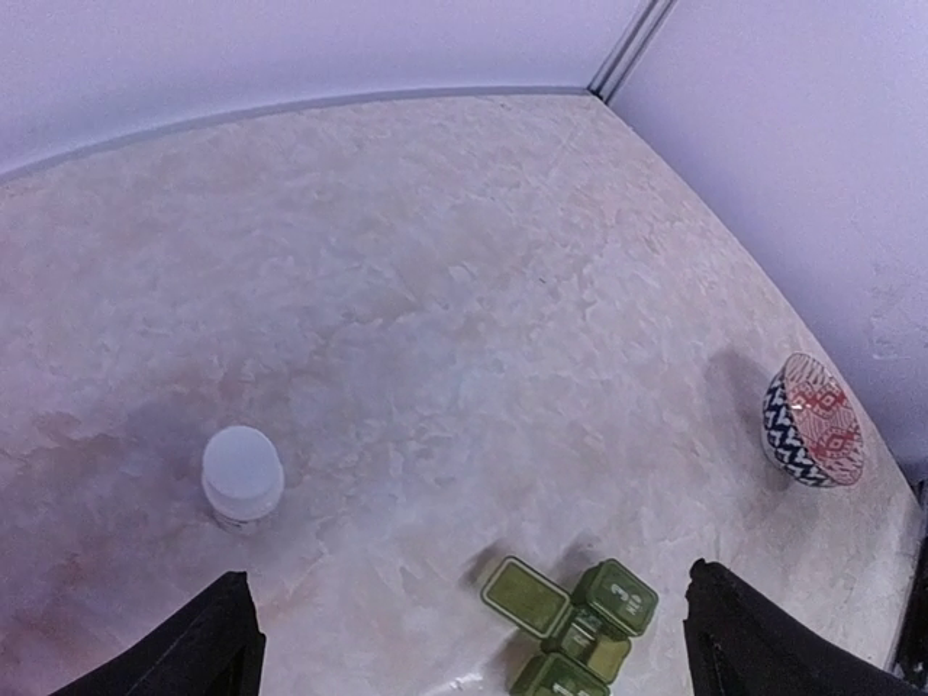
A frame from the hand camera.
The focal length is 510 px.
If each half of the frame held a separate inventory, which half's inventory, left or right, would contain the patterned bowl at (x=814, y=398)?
right
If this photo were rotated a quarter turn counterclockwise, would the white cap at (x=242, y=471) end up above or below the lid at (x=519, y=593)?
below
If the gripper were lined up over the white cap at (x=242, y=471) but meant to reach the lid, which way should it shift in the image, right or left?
right
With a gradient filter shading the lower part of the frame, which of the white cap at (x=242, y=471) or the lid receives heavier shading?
the lid
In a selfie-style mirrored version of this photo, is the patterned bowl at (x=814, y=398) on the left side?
yes
